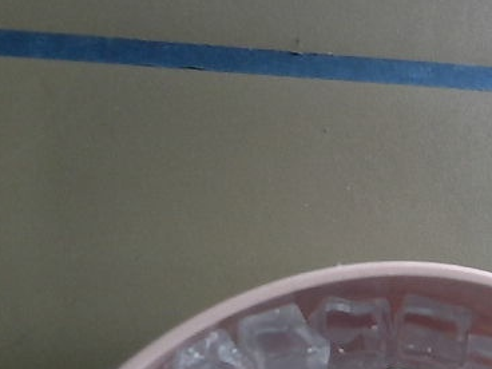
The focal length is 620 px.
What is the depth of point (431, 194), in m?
0.26
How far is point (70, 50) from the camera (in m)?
0.24
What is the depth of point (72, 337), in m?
0.24
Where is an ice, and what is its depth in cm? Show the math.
Pixel: (432, 328)
Opposite edges: (395, 328), (464, 344)
Span in pixels = √((464 - 395)² + (344 - 328)²) = 71 px
Real span ≈ 2.3 cm
Distance = focal length × real span / span in pixels = 620 × 2.3 / 71 = 20.1 cm
